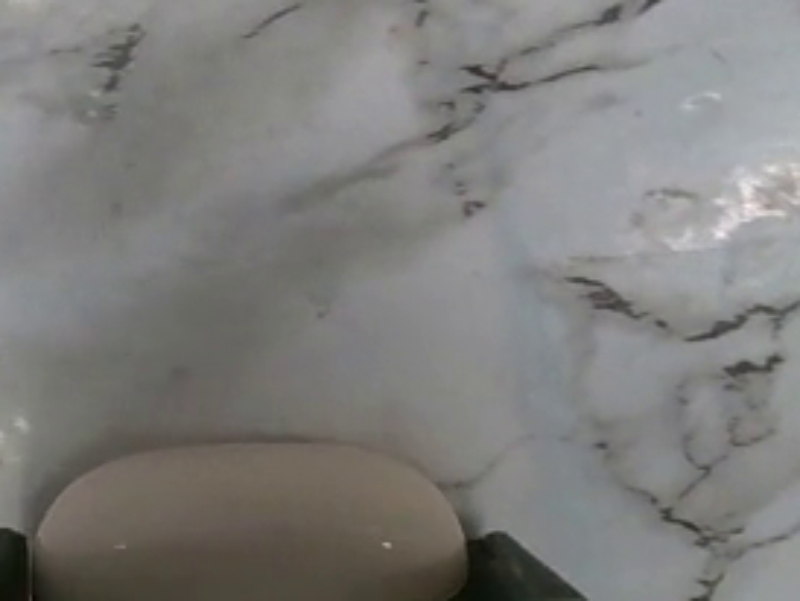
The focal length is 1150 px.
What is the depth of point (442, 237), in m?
0.137
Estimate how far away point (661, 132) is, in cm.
13.1
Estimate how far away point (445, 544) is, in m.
0.140
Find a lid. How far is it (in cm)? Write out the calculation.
Position in the image: (194, 535)
Edges: (39, 533), (462, 533)
Span in the image = 462 - 39 = 423 px
Real span ≈ 5.2 cm
Distance = focal length * real span / span in the image = 1150 * 5.2 / 423 = 14.1 cm
